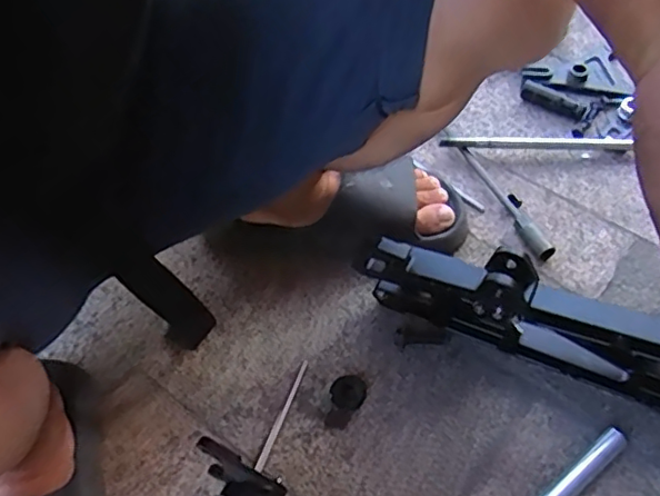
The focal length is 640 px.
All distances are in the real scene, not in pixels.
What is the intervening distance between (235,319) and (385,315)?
0.140m

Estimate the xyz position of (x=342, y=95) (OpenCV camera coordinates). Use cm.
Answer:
(0.7, -7.7, 32.9)

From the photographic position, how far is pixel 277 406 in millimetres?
552

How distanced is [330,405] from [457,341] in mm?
127

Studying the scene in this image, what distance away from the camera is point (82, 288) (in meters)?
0.418

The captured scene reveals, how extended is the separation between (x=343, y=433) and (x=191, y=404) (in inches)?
5.34

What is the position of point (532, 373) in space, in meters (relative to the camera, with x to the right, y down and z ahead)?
(0.178, 0.110, 0.539)

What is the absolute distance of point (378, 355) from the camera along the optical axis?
0.567 m

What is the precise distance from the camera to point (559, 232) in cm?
62.2

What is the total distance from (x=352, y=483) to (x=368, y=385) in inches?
3.33

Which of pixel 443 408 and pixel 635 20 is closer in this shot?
pixel 635 20

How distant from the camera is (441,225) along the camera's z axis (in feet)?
2.010

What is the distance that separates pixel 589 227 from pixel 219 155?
0.404 meters

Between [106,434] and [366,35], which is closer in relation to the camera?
[366,35]

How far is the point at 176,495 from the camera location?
518mm

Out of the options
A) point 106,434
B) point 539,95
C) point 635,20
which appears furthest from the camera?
point 539,95

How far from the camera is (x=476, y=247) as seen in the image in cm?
62.2

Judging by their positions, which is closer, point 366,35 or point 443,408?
point 366,35

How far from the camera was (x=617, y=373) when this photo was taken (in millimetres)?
494

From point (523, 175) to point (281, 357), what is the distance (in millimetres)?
318

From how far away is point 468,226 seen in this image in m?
0.639

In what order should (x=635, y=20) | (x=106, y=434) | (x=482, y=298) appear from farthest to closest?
(x=106, y=434) > (x=482, y=298) > (x=635, y=20)

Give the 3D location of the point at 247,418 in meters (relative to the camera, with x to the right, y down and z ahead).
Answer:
(-0.069, 0.145, 0.546)
